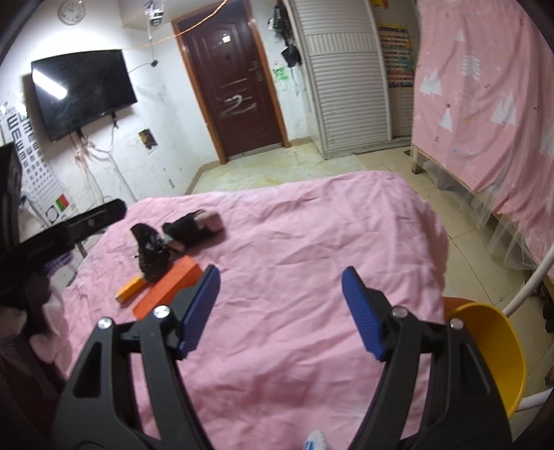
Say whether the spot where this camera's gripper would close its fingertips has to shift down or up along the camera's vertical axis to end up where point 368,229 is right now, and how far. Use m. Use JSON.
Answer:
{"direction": "up", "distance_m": 0.025}

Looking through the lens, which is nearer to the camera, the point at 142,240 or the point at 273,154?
the point at 142,240

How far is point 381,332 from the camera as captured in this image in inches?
2.54

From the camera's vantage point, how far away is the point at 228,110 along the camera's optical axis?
2247 millimetres

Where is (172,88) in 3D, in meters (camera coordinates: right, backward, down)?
(-1.271, -1.922, -1.526)

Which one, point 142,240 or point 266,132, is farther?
point 266,132

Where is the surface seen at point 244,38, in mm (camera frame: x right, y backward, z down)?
(-403, -1716, -1988)

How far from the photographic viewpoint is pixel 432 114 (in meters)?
1.05

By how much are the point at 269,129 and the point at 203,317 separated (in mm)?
2601

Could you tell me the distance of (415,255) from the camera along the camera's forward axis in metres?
0.16

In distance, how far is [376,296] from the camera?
0.279 ft

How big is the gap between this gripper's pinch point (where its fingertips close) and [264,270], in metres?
0.08

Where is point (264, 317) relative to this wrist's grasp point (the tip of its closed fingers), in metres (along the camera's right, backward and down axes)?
(-0.014, -0.035, 0.047)

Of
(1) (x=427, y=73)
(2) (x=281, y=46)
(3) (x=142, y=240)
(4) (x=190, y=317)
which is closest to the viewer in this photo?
(4) (x=190, y=317)

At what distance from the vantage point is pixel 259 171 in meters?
2.18

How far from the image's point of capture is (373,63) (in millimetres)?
1424

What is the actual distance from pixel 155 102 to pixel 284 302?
231.5 cm

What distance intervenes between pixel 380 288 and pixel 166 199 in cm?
39.9

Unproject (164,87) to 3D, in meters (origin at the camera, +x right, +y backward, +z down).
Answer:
(-1.321, -1.824, -1.489)

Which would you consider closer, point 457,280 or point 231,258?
point 231,258

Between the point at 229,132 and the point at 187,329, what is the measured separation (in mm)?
2657

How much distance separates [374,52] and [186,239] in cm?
212.1

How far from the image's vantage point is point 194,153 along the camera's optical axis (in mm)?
2489

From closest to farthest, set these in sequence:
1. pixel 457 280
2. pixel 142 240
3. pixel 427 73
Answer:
pixel 142 240, pixel 457 280, pixel 427 73

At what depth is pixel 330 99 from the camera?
1.67 m

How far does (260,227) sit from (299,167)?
6.154 feet

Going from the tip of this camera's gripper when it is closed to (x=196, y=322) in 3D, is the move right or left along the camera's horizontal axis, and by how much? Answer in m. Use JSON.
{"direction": "left", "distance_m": 0.035}
